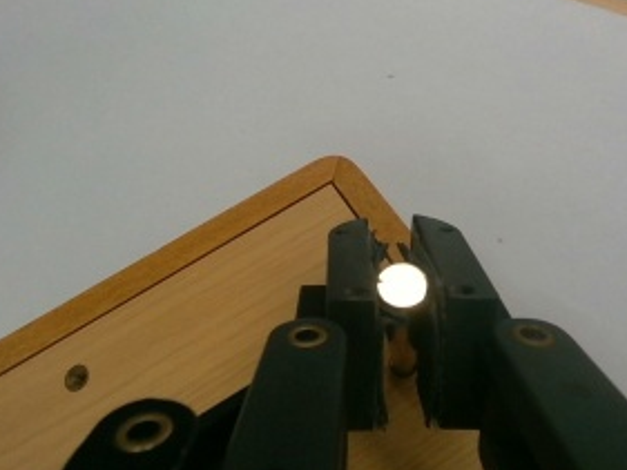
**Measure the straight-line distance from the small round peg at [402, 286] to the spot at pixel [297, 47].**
21.9 cm

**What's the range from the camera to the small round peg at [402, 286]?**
8.7 cm

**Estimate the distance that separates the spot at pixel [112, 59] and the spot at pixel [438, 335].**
26.8 cm

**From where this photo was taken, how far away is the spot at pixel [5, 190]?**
22.5 cm

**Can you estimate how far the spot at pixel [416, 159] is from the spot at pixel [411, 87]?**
5.1 cm

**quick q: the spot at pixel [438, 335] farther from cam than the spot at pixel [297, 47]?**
no

